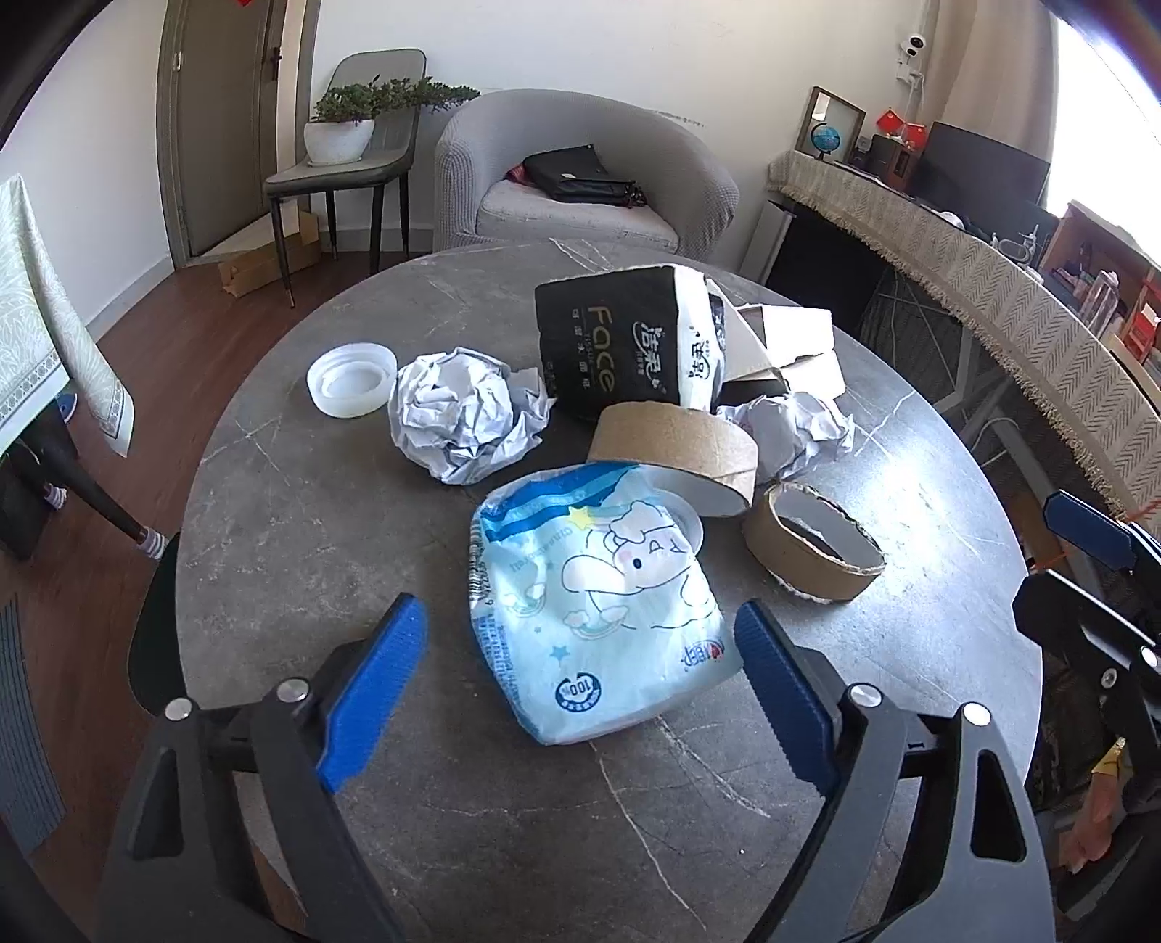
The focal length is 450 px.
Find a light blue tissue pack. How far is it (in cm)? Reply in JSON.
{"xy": [599, 627], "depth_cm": 10.9}
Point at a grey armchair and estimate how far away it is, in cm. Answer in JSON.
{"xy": [498, 129], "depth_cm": 89.7}
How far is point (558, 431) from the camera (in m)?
0.181
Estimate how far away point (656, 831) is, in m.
0.090
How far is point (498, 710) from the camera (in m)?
0.107
